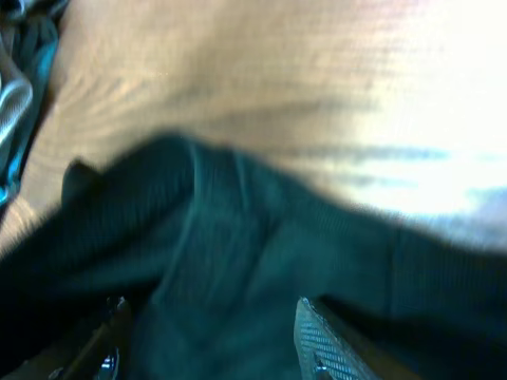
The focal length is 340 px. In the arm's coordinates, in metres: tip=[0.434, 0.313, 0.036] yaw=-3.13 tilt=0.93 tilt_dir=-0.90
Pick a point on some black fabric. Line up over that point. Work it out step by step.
Black fabric: pixel (190, 226)
Where the gripper would land: (286, 306)
Gap right in the image ≈ -0.047 m
Gap up in the image ≈ 0.034 m
Image right, in the arm's axes = (cos(yaw), sin(yaw)) = (cos(-3.13), sin(-3.13)) = (-1.000, -0.012)
Image up, in the arm's axes = (-sin(yaw), cos(yaw)) = (0.012, -1.000)
Move = gap right * image right + gap up * image up = -0.047 * (-1.000, -0.012) + 0.034 * (0.012, -1.000) = (0.047, -0.033) m
Target = tip + move = (0.434, 0.313) + (0.047, -0.033) = (0.481, 0.280) m
Distance to move = sqrt(0.047^2 + (-0.033)^2) = 0.057 m
Lined up already (within 0.02 m)? 0.057 >= 0.02, so no
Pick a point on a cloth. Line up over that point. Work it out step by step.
Cloth: pixel (2, 38)
Where the gripper would land: (286, 306)
Gap right in the image ≈ -0.246 m
Gap up in the image ≈ 0.215 m
Image right, in the arm's axes = (cos(yaw), sin(yaw)) = (cos(-3.13), sin(-3.13)) = (-1.000, -0.012)
Image up, in the arm's axes = (-sin(yaw), cos(yaw)) = (0.012, -1.000)
Move = gap right * image right + gap up * image up = -0.246 * (-1.000, -0.012) + 0.215 * (0.012, -1.000) = (0.249, -0.212) m
Target = tip + move = (0.434, 0.313) + (0.249, -0.212) = (0.683, 0.101) m
Distance to move = sqrt(0.249^2 + (-0.212)^2) = 0.327 m
Lined up already (within 0.02 m)? 0.327 >= 0.02, so no
